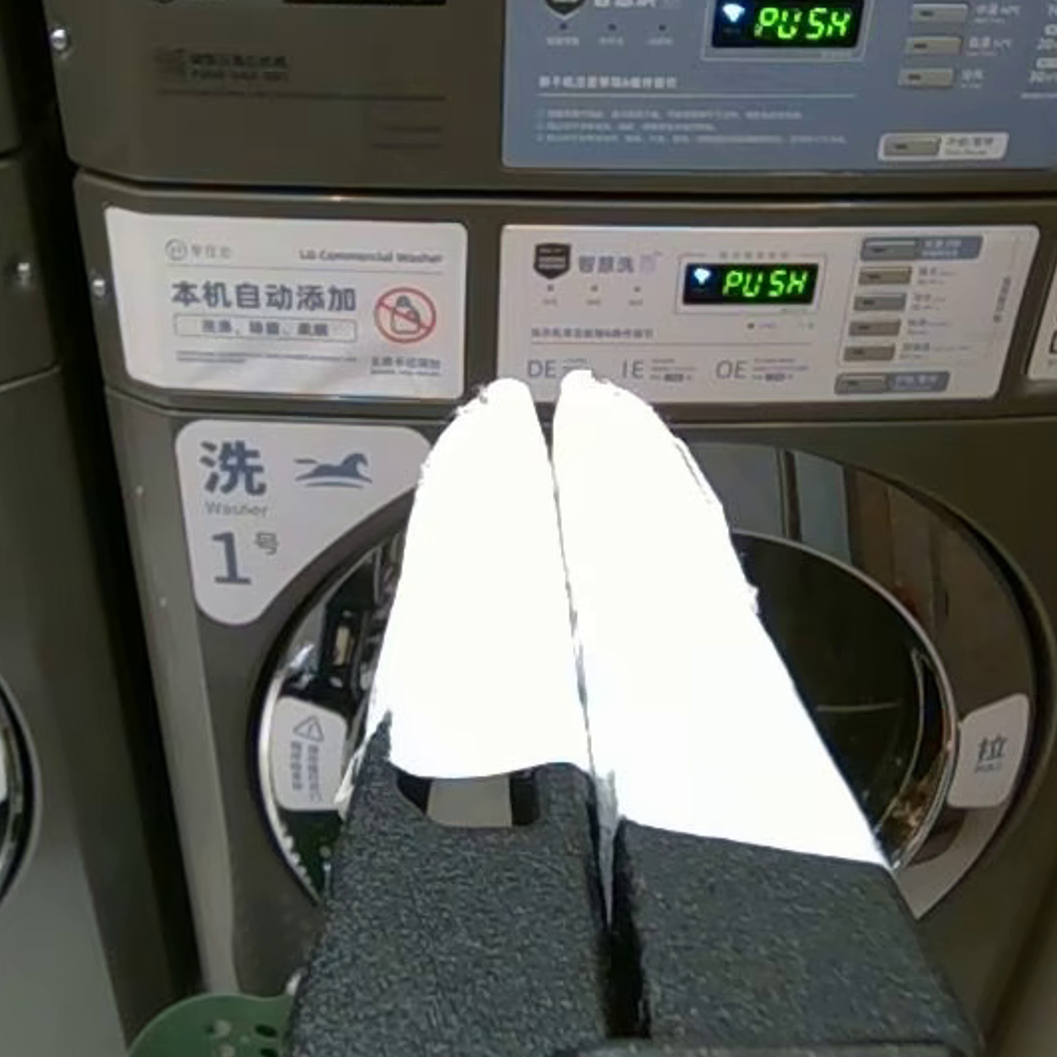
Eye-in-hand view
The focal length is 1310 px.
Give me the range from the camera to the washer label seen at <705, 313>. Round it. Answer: roughly 69 cm
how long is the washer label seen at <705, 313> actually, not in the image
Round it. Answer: roughly 28 cm
